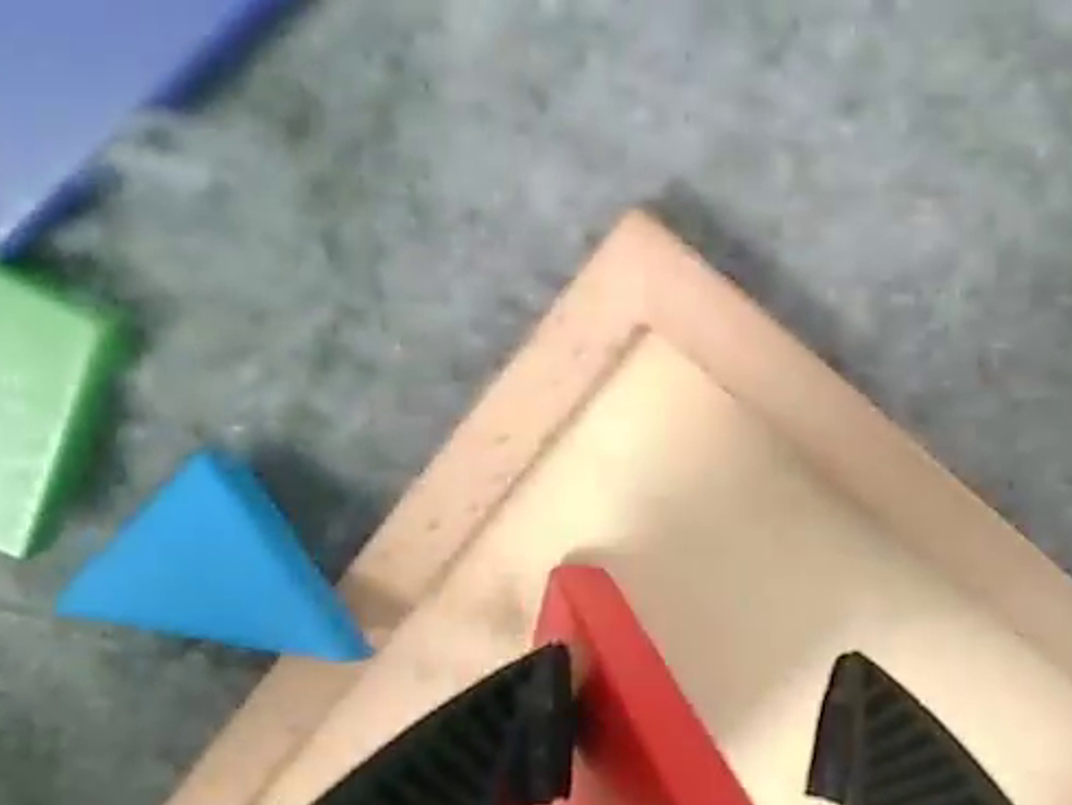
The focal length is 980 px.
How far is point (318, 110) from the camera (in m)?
0.119
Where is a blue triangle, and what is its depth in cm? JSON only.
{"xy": [208, 563], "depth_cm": 12.5}
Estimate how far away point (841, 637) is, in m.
0.141
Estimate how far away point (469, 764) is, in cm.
10.2
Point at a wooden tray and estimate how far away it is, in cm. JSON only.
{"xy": [661, 438], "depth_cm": 13.1}
